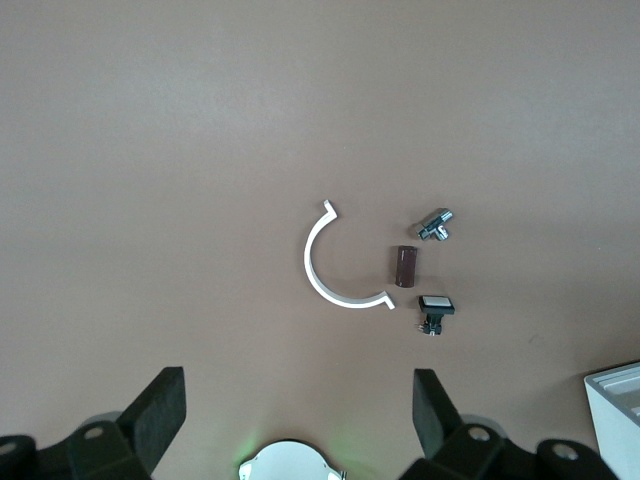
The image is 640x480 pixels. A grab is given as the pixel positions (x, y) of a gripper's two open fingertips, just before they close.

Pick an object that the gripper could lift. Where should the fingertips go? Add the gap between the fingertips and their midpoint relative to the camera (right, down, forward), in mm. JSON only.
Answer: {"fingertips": [[390, 265], [419, 266]], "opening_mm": 47, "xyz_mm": [129, 34, 614]}

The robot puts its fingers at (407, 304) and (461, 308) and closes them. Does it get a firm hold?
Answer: Yes

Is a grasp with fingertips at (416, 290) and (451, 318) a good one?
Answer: Yes

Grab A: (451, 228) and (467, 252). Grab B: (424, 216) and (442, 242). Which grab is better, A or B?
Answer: B

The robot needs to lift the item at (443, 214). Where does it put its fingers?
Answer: [[426, 212], [447, 241]]

